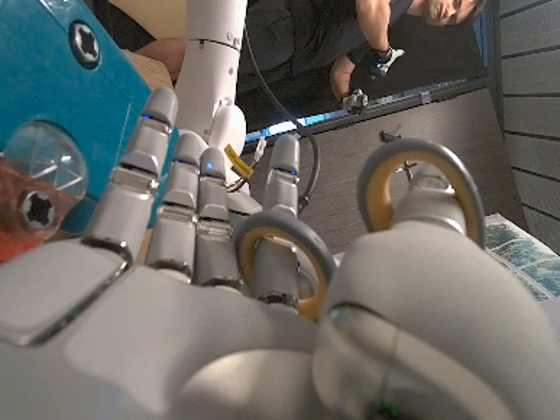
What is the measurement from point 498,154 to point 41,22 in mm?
2289

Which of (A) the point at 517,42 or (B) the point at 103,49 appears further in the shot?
(A) the point at 517,42

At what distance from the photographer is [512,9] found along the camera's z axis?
173.1 cm

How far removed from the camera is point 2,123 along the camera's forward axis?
0.137 meters

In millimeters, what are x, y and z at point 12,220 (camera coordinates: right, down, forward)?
(-125, 5, 148)

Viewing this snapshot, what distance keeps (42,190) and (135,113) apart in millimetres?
92

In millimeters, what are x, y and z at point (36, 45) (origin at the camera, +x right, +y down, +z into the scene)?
(-117, -73, 153)

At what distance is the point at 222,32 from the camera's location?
0.352m

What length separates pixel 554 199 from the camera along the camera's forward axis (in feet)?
5.561

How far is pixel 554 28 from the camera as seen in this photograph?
1.505 m

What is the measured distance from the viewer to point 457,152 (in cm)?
194.8

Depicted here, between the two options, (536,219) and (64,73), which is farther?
(536,219)

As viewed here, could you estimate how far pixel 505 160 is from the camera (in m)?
1.938

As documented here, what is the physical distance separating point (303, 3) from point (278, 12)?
0.095 metres

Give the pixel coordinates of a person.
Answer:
(369, 12)

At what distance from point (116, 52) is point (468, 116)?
217.6 centimetres

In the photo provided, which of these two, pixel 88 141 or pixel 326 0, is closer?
pixel 88 141

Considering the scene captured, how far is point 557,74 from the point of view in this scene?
5.045 feet
